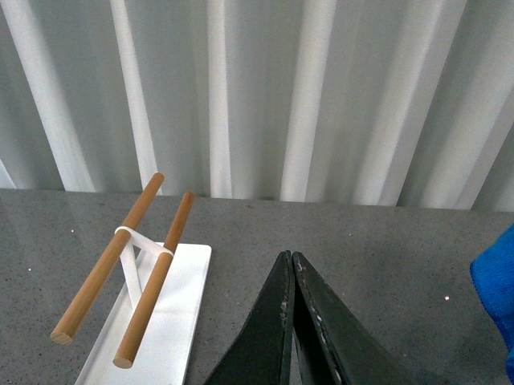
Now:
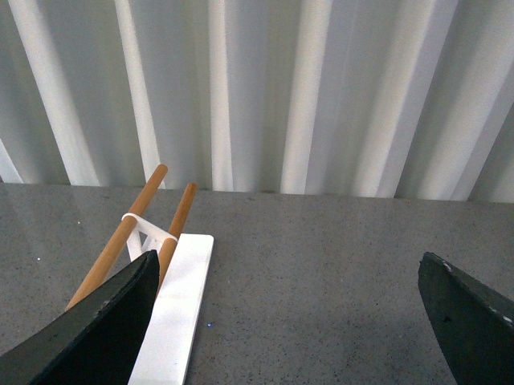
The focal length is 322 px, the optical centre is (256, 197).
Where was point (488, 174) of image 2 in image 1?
[493, 182]
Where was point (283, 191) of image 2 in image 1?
[283, 198]
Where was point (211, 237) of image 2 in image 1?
[209, 248]
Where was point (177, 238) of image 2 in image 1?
[172, 252]
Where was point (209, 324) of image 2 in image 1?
[205, 341]
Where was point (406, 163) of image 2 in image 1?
[409, 170]
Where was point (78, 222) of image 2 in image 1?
[71, 230]
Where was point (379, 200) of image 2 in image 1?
[381, 208]
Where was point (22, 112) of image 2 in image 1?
[15, 116]
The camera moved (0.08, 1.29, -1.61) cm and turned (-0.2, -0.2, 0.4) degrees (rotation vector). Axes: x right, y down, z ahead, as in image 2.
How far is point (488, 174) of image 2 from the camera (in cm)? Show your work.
Match in image 1: (493, 182)
Lens distortion: small
Corrected for the turn = (493, 182) rotated by (0.2, 0.2, -0.4) degrees = (495, 179)
Shift in x = 495 − 488 = 7 px, too small to triangulate
Estimated depth ≈ 67.4 cm
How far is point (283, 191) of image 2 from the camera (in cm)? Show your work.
Match in image 1: (283, 198)
Lens distortion: small
Corrected for the turn = (283, 198) rotated by (0.2, 0.2, -0.4) degrees = (284, 197)
Shift in y = 197 − 191 = 6 px, too small to triangulate
Estimated depth ≈ 69.8 cm
